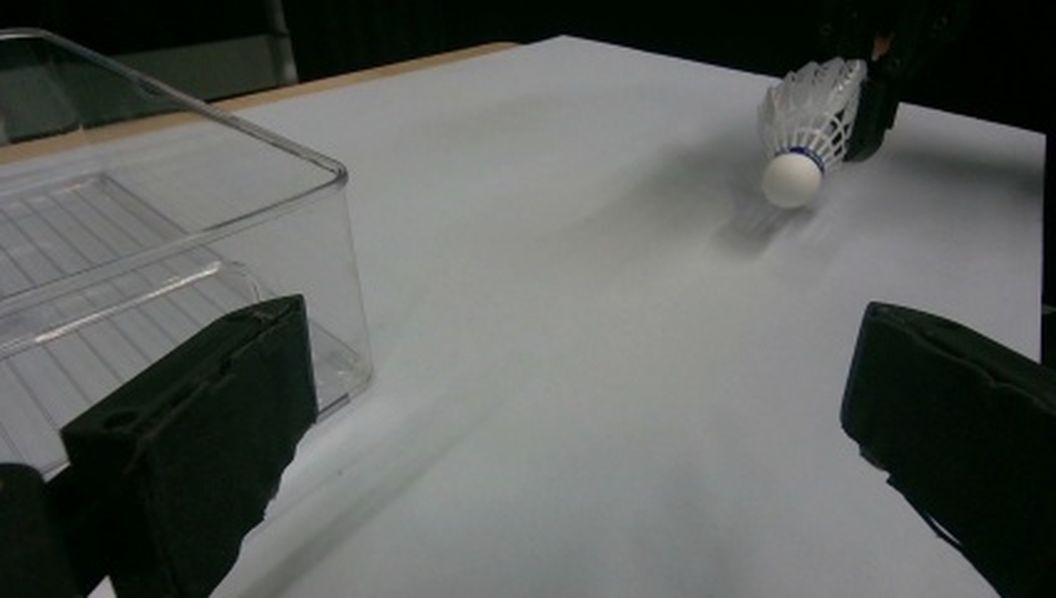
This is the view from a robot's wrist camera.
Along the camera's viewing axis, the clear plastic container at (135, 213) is 278mm out.
